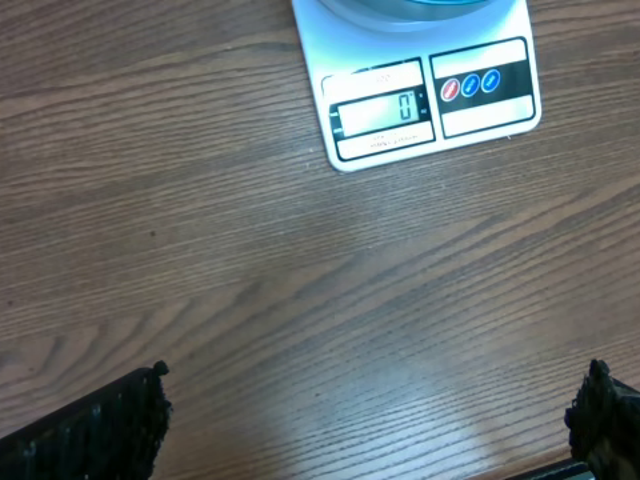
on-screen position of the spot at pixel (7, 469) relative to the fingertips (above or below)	Below
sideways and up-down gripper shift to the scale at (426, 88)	Right: 3.2 cm, up: 3.6 cm
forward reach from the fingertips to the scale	23.5 cm
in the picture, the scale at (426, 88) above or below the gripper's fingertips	Above
